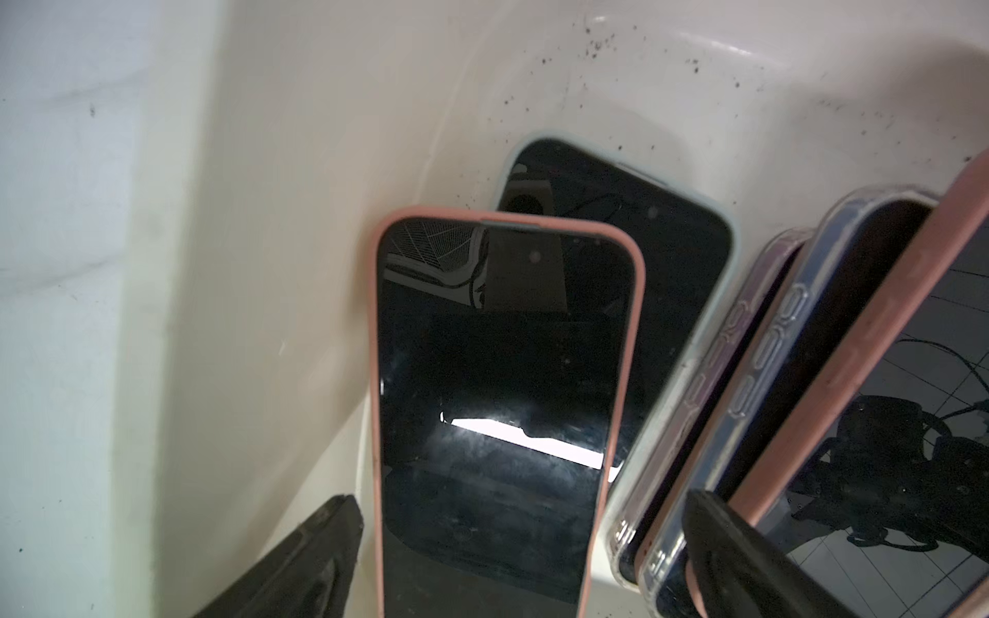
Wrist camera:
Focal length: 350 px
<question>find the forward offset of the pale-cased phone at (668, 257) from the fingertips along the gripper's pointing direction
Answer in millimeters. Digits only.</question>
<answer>40</answer>
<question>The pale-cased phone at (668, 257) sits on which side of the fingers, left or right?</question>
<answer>right</answer>
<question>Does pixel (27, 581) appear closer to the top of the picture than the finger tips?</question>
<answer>no</answer>
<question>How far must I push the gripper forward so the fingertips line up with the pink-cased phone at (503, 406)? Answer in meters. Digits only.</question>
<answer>0.025</answer>
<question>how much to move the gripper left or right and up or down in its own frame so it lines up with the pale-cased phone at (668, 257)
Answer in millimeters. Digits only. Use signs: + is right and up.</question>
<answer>50, 53</answer>
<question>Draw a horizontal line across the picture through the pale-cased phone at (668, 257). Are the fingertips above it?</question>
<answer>no</answer>
